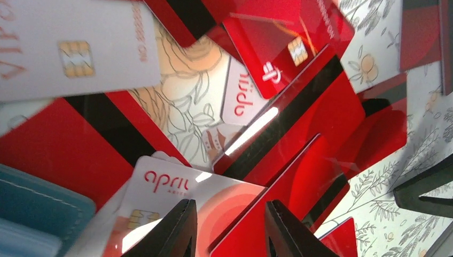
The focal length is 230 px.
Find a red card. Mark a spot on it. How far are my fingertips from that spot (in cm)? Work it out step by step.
Where the fingertips would meet: at (231, 211), depth ~ 9.5 cm
Red card: at (77, 145), depth ~ 8.2 cm
Forward = object depth - fingertip depth = 8.2 - 9.5 = -1.3 cm
Right of the fingertips ~ -5.6 cm
Down from the fingertips ~ -2.8 cm
Distance = sqrt(forward**2 + right**2 + down**2) = sqrt((-1.3)**2 + (-5.6)**2 + (-2.8)**2) = 6.4 cm
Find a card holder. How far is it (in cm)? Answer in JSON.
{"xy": [41, 206], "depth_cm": 7.6}
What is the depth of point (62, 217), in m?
0.080
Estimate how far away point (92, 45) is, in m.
0.077
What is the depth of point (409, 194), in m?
0.163
